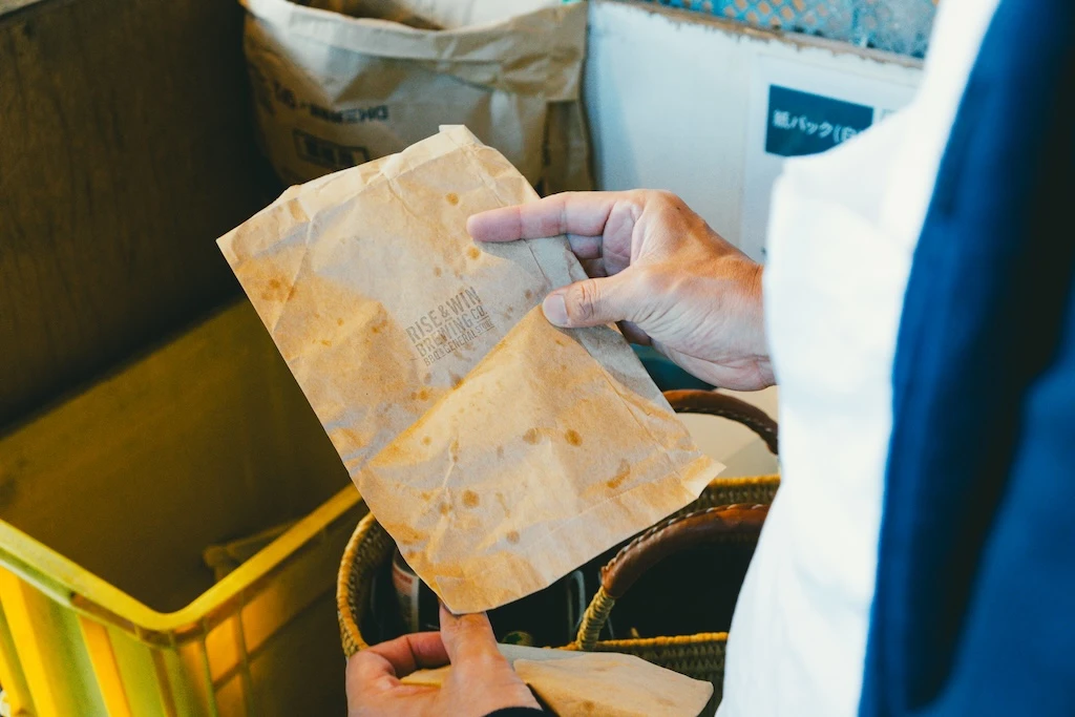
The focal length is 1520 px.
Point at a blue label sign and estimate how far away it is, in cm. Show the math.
Pixel: (810, 122)
Edge pixels: (768, 124), (871, 120)
Size in the image = √((871 - 768)² + (124 - 120)²) = 103 px
Actual size ≈ 10.0 cm
Distance from the camera = focal length · actual size / size in the image = 1520 · 10.0 / 103 = 147.6 cm
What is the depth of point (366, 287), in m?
1.173
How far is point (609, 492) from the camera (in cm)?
114.6
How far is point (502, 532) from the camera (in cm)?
113.1
